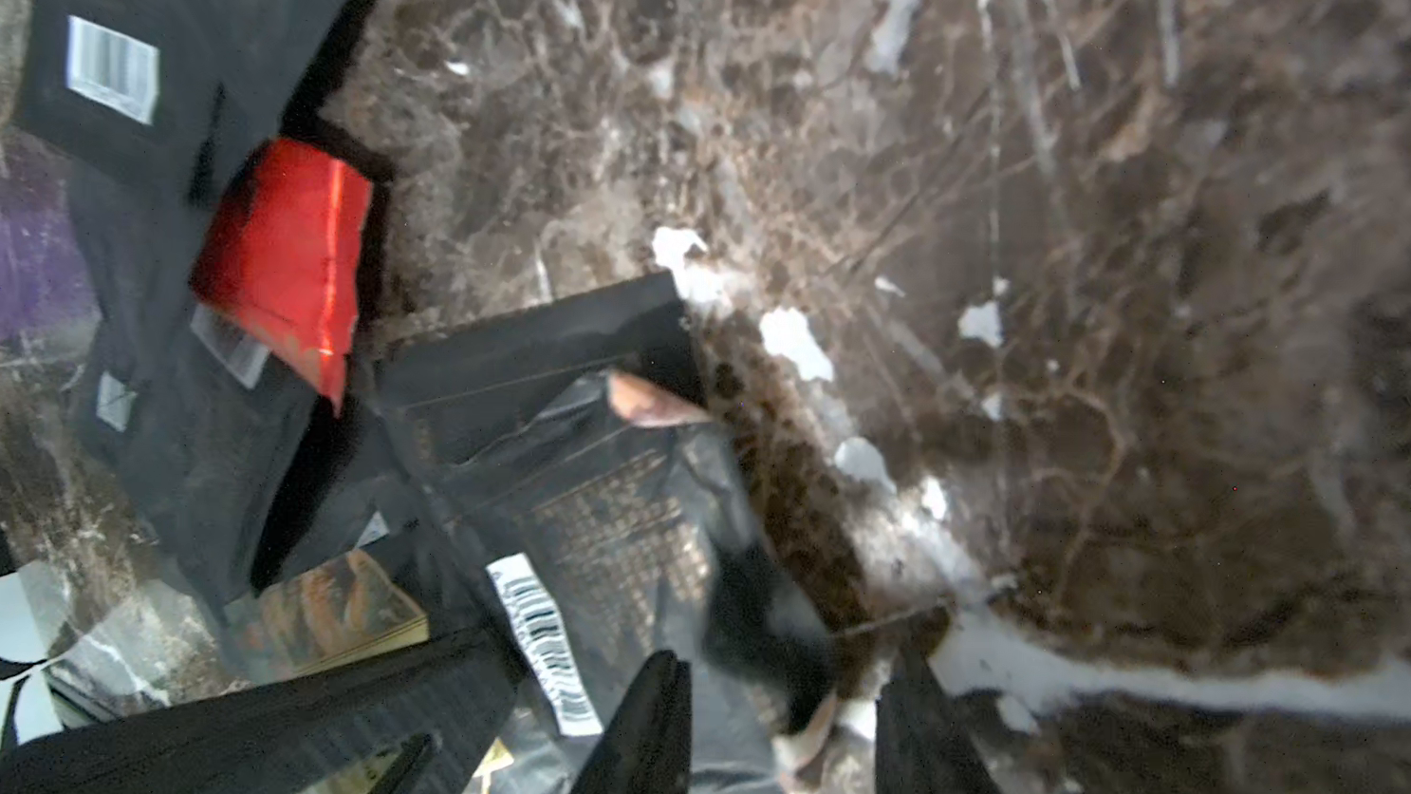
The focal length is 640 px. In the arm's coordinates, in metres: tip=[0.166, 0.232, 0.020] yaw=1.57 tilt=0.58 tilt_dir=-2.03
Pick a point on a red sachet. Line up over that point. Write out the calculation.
Red sachet: at (281, 255)
Going straight down, the gripper lands at: (778, 671)
Error right in the image: about -0.127 m
Error up in the image: about 0.049 m
Image right, in the arm's axes = (cos(yaw), sin(yaw)) = (cos(1.57), sin(1.57)) = (0.001, 1.000)
Image up, in the arm's axes = (-sin(yaw), cos(yaw)) = (-1.000, 0.001)
Move = error right * image right + error up * image up = -0.127 * (0.001, 1.000) + 0.049 * (-1.000, 0.001) = (-0.049, -0.127) m
Goal = tip + move = (0.166, 0.232) + (-0.049, -0.127) = (0.117, 0.105) m
Length of the move = sqrt((-0.049)^2 + (-0.127)^2) = 0.136 m
Lined up before moving (within 0.02 m)? 0.136 >= 0.02, so no
